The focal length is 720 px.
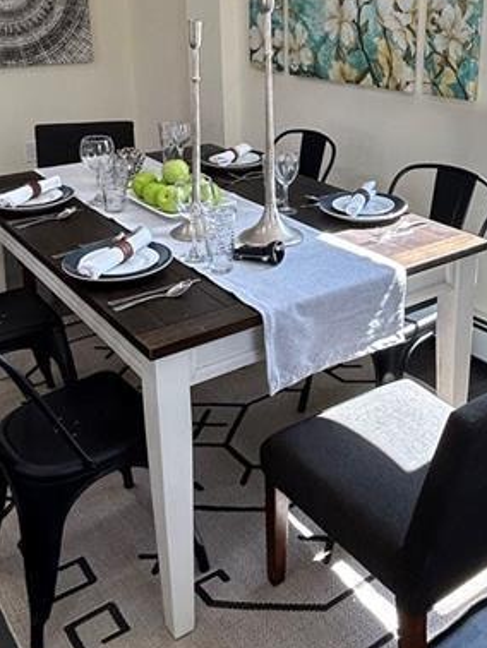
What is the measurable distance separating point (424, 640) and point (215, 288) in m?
0.86

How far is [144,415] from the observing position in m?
1.72

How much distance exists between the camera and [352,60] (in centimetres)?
314

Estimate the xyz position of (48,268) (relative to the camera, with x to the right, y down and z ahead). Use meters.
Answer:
(-0.51, -0.16, 1.96)

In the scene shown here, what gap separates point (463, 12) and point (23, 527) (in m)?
2.27

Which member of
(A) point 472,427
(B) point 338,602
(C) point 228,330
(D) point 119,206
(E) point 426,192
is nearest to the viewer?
(A) point 472,427

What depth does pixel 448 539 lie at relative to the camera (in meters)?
1.39

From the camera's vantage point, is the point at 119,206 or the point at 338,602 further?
the point at 119,206

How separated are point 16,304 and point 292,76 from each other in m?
1.90

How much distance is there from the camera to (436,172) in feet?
9.27

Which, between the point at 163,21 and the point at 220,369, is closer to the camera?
the point at 220,369

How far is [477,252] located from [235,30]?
94.4 inches

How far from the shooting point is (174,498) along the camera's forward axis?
1729mm

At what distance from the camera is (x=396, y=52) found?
9.55 feet

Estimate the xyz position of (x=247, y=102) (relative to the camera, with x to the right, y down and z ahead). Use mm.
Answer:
(22, -1259, 3951)

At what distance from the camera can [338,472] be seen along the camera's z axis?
165cm

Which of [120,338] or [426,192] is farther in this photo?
[426,192]

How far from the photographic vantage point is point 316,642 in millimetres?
1871

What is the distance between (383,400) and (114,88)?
380 cm

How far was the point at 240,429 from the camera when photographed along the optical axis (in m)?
2.62

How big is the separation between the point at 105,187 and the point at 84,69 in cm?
284

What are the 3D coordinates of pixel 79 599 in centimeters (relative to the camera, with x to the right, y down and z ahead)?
(-41, 68, 203)

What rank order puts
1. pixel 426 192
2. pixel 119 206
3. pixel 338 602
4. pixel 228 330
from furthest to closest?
pixel 426 192 → pixel 119 206 → pixel 338 602 → pixel 228 330
